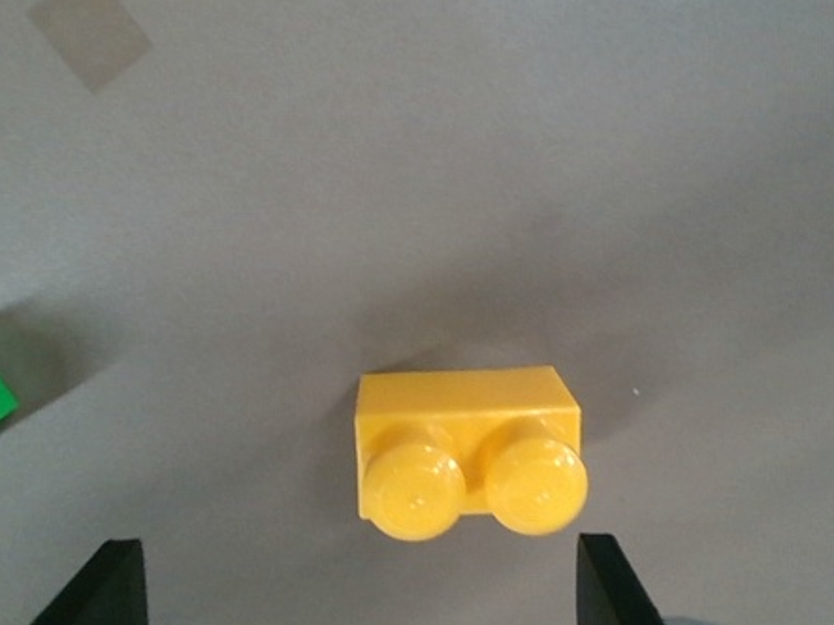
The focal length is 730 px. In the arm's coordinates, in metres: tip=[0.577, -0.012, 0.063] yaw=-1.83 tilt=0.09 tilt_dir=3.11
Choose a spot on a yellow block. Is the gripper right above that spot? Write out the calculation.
Yellow block: pixel (465, 454)
Where the gripper would land: (368, 507)
Error right in the image ≈ 0.026 m
Error up in the image ≈ 0.006 m
Image right, in the arm's axes = (cos(yaw), sin(yaw)) = (cos(-1.83), sin(-1.83)) = (-0.256, -0.967)
Image up, in the arm's axes = (-sin(yaw), cos(yaw)) = (0.967, -0.256)
Move = error right * image right + error up * image up = 0.026 * (-0.256, -0.967) + 0.006 * (0.967, -0.256) = (-0.001, -0.027) m
Goal = tip + move = (0.577, -0.012) + (-0.001, -0.027) = (0.576, -0.039) m
Length of the move = sqrt((-0.001)^2 + (-0.027)^2) = 0.027 m
Lined up (within 0.02 m)? 0.027 >= 0.02, so no
